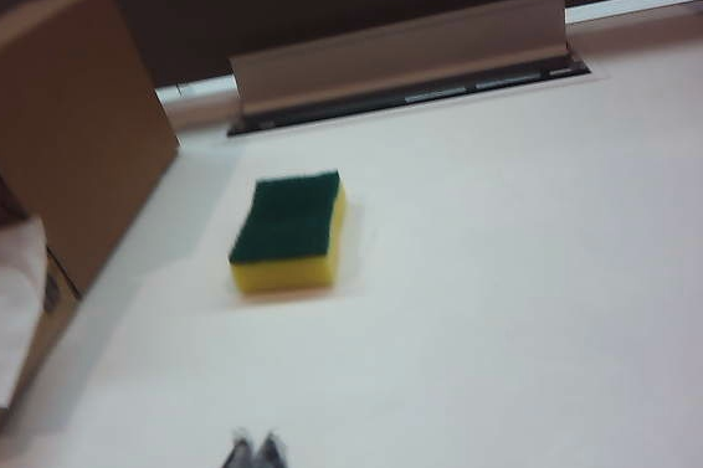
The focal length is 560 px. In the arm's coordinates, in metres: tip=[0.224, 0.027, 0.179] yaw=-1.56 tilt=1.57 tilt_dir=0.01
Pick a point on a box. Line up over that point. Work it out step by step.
Box: pixel (36, 114)
Where the gripper would land: below the picture
Offset right in the picture ~ -0.207 m
Offset up in the picture ~ 0.328 m
Picture right, in the arm's axes = (cos(yaw), sin(yaw)) = (cos(-1.56), sin(-1.56)) = (0.011, -1.000)
Picture up, in the arm's axes = (-sin(yaw), cos(yaw)) = (1.000, 0.011)
Move = offset right * picture right + offset up * picture up = -0.207 * (0.011, -1.000) + 0.328 * (1.000, 0.011) = (0.326, 0.211) m
New position = tip + move = (0.224, 0.027) + (0.326, 0.211) = (0.550, 0.238) m
Length of the move = sqrt(0.326**2 + 0.211**2) = 0.388 m
Lined up before moving (within 0.02 m)? 0.388 >= 0.02, so no
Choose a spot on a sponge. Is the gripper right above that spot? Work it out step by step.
Sponge: pixel (287, 242)
Where the gripper would land: below the picture
Offset right in the picture ~ -0.042 m
Offset up in the picture ~ 0.261 m
Picture right, in the arm's axes = (cos(yaw), sin(yaw)) = (cos(-1.56), sin(-1.56)) = (0.011, -1.000)
Picture up, in the arm's axes = (-sin(yaw), cos(yaw)) = (1.000, 0.011)
Move = offset right * picture right + offset up * picture up = -0.042 * (0.011, -1.000) + 0.261 * (1.000, 0.011) = (0.261, 0.045) m
New position = tip + move = (0.224, 0.027) + (0.261, 0.045) = (0.485, 0.072) m
Length of the move = sqrt(0.261**2 + 0.045**2) = 0.265 m
Lined up (within 0.02 m)? 0.265 >= 0.02, so no
